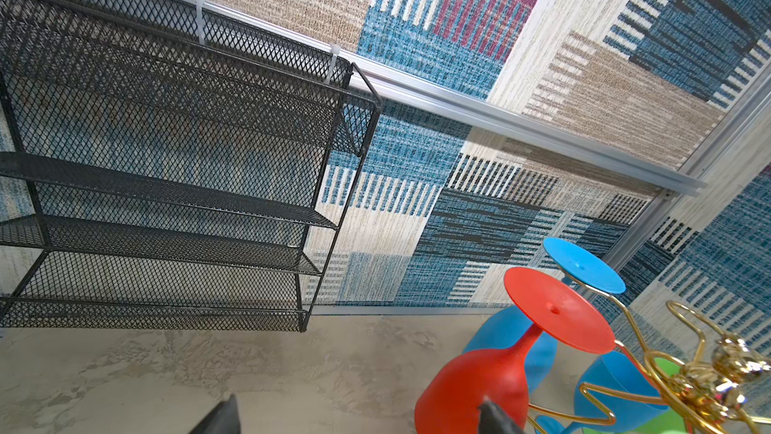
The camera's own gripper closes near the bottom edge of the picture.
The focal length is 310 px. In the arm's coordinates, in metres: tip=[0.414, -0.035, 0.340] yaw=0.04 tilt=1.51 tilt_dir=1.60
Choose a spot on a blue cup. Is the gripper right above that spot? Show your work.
Blue cup: pixel (503, 328)
Going straight down, the gripper lands: below the image
Offset right in the image ≈ 0.202 m
Offset up in the image ≈ 0.195 m
Image right, in the arm's axes = (cos(yaw), sin(yaw)) = (cos(0.04), sin(0.04)) = (0.999, 0.040)
Image up, in the arm's axes = (-sin(yaw), cos(yaw)) = (-0.040, 0.999)
Move = offset right × image right + offset up × image up = 0.202 × (0.999, 0.040) + 0.195 × (-0.040, 0.999) = (0.194, 0.203) m
Target = tip + move = (0.414, -0.035) + (0.194, 0.203) = (0.608, 0.168) m
Length of the move = √(0.194² + 0.203²) = 0.281 m
Lined up (within 0.02 m)? 0.281 ≥ 0.02, so no
